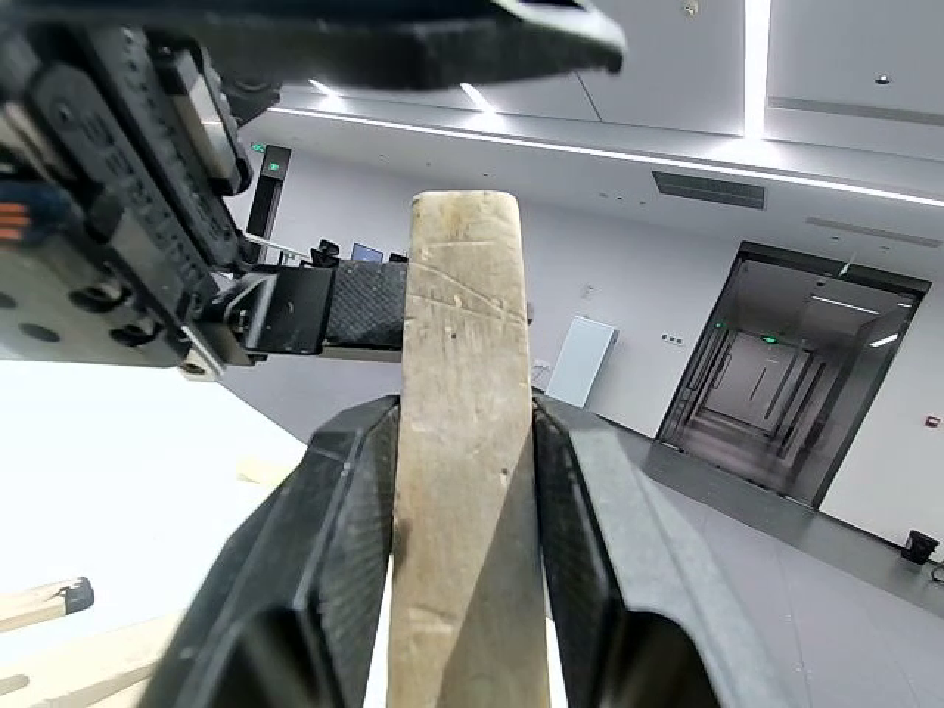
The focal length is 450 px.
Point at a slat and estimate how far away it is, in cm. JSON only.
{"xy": [462, 279], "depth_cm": 10.6}
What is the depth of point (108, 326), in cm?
10.0
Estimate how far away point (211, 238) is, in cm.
12.3
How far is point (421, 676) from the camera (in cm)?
7.9
